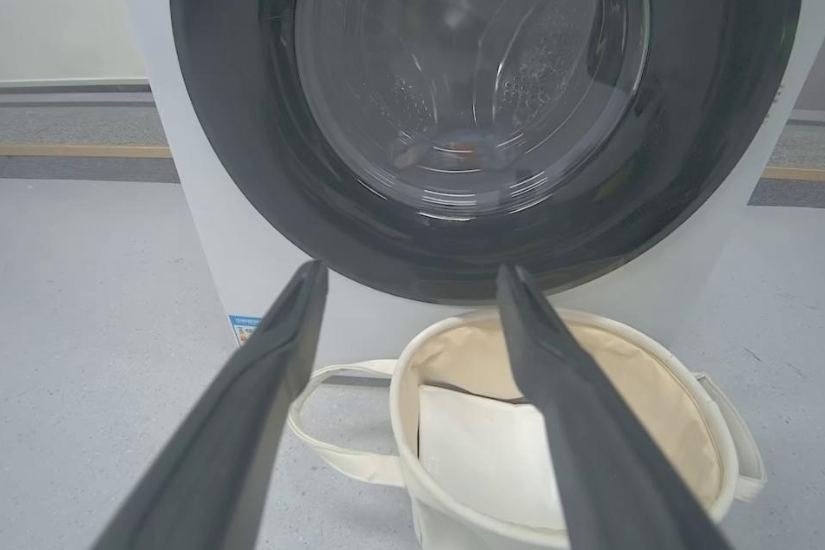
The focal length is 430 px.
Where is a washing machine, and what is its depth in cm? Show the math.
Pixel: (542, 158)
Endpoints: (169, 144), (774, 144)
Size in pixels = 774 - 169 = 605 px
Real size ≈ 57.7 cm
Depth = focal length · real size / size in pixels = 430 · 57.7 / 605 = 41.0 cm
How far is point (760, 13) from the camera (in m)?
0.29
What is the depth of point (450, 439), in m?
0.47
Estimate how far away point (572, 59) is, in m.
0.38
